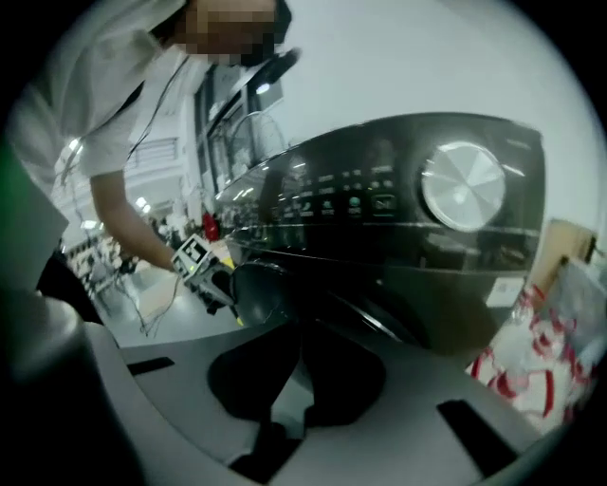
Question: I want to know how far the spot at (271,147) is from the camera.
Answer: 97.1 cm

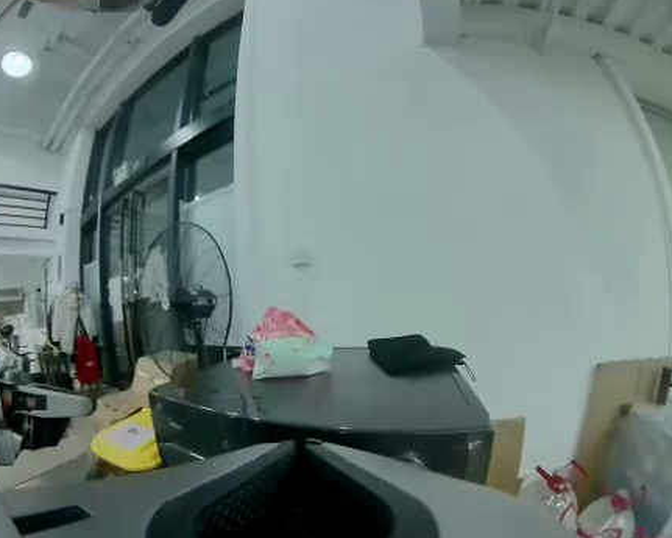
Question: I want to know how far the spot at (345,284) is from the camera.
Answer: 105.9 cm

